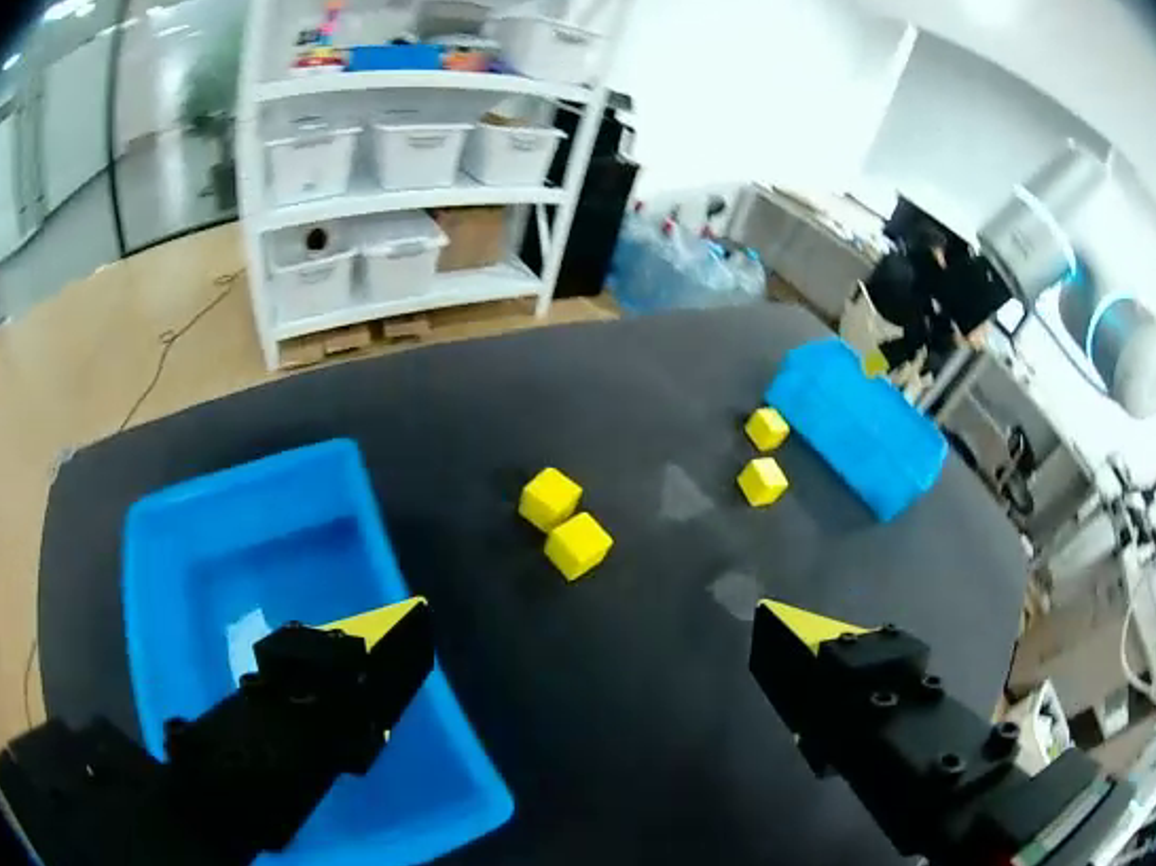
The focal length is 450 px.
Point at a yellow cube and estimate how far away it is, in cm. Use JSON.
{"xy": [576, 545], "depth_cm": 28.8}
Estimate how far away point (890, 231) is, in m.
2.282
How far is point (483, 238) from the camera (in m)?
1.561
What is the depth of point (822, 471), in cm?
45.9
